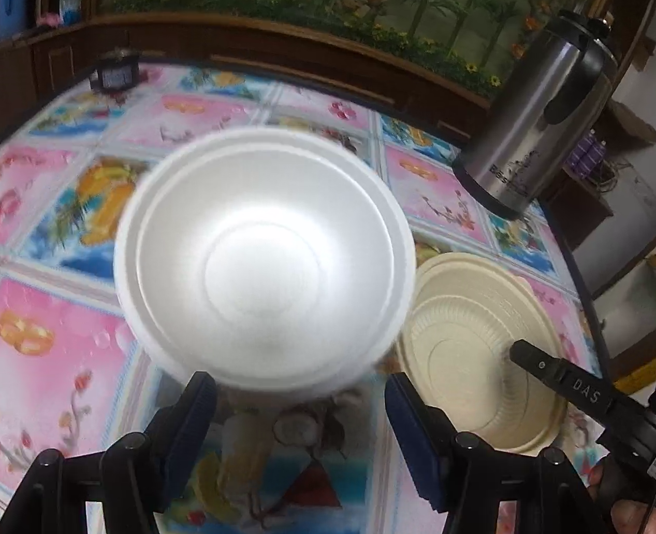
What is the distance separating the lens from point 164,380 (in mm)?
145

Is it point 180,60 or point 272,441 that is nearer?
point 272,441

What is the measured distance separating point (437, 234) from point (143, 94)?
0.387 metres

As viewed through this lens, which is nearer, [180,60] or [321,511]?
[321,511]

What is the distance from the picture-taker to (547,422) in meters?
0.154

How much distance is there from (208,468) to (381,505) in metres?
0.097

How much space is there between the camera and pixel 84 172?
8.32 inches

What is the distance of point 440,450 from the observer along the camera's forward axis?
7.0 centimetres

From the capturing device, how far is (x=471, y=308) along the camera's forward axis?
225mm

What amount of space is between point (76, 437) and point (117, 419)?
0.028 m

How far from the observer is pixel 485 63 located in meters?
0.938

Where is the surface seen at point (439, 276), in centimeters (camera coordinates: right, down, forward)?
(7.6, 0.6, 20.9)

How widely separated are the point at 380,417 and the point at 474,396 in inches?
3.00

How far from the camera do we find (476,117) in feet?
3.351

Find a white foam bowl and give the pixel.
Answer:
(263, 264)

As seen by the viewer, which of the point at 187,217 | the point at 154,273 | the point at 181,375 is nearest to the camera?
the point at 181,375

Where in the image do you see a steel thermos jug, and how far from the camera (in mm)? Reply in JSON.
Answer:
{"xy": [542, 113], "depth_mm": 270}

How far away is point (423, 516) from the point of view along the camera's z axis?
0.460 ft

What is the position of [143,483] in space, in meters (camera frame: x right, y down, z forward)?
(-0.044, 0.051, 0.054)

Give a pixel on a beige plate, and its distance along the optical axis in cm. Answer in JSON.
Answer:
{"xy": [470, 346], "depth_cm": 21.6}
